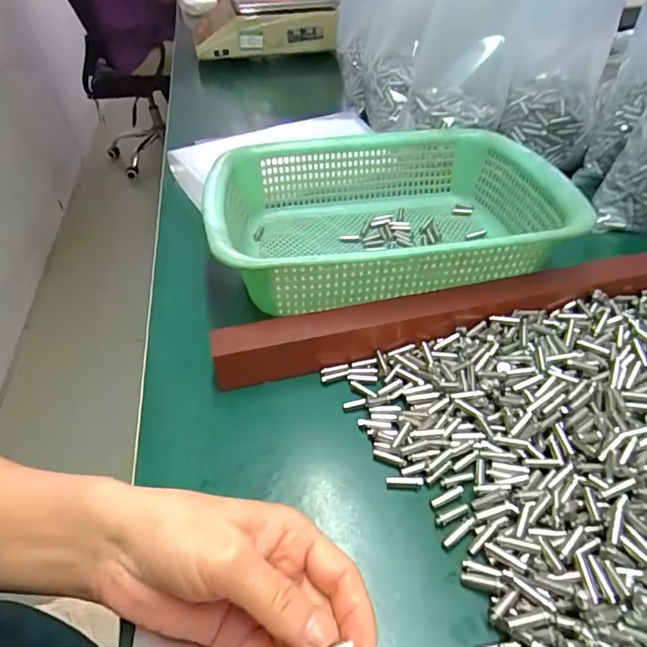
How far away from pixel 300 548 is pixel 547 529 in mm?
138

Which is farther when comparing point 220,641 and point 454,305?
point 454,305

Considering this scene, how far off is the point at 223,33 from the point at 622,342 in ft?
3.07

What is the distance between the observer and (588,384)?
0.978 ft

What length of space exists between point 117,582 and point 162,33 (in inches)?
92.50

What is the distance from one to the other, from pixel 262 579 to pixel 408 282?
23.3 cm

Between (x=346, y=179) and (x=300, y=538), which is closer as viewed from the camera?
(x=300, y=538)

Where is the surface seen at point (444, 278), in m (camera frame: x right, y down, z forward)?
(0.094, -0.035, 0.347)

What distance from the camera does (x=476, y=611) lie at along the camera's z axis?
0.22 metres

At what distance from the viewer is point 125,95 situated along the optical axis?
86.65 inches

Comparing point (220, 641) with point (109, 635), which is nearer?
point (220, 641)

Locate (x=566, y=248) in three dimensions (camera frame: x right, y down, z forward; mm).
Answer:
(258, -80, 474)

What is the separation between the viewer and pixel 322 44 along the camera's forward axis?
95.1 centimetres

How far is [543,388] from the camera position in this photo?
11.82 inches

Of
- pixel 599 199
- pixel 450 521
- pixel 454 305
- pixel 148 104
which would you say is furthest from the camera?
pixel 148 104

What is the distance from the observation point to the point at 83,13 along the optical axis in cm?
180.4

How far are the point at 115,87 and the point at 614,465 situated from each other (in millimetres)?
2546

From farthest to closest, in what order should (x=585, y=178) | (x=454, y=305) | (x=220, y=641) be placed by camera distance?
(x=585, y=178)
(x=454, y=305)
(x=220, y=641)

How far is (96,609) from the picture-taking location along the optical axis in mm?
379

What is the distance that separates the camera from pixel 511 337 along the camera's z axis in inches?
13.02

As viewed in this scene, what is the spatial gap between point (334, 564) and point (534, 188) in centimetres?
35.5

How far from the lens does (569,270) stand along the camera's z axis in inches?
14.07

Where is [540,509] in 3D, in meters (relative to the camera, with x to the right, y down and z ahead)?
(0.121, 0.104, 0.248)
